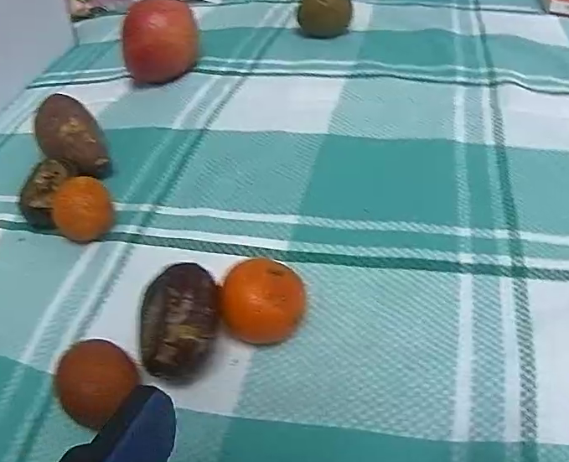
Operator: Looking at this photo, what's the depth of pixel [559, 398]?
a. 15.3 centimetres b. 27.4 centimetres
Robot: a
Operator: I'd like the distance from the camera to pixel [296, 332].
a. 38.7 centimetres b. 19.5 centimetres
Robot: b
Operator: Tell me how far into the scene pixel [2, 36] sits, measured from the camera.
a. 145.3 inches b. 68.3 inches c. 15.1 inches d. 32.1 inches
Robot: c
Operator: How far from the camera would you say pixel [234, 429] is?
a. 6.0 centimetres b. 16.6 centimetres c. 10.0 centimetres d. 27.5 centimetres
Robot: b
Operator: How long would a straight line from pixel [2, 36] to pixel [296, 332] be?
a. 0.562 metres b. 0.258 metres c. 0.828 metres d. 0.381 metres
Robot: d
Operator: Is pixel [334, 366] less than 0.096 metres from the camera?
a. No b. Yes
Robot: a
